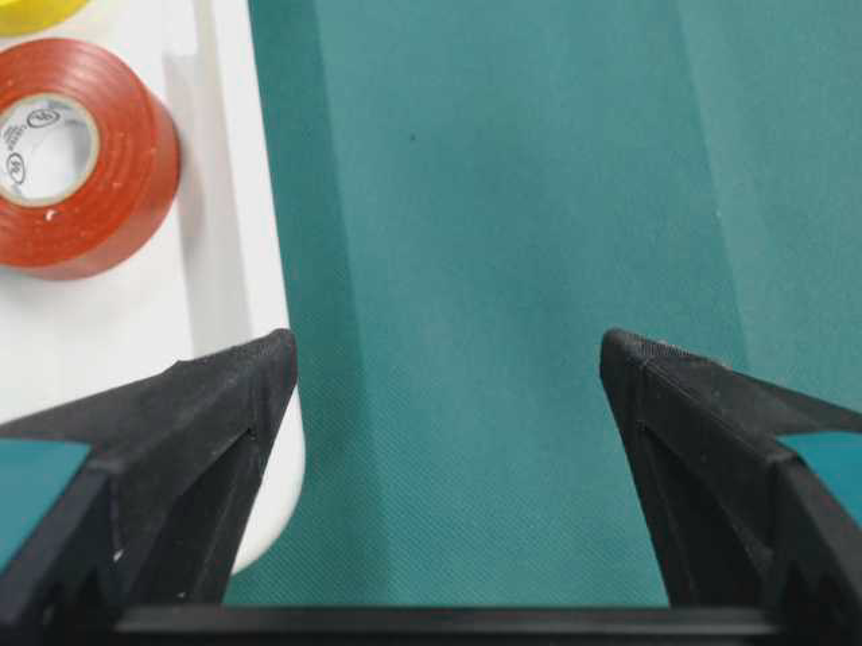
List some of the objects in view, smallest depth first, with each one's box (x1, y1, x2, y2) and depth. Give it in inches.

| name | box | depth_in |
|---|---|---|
| red electrical tape roll | [0, 39, 179, 279] | 10.2 |
| white plastic tray | [0, 0, 304, 571] | 10.6 |

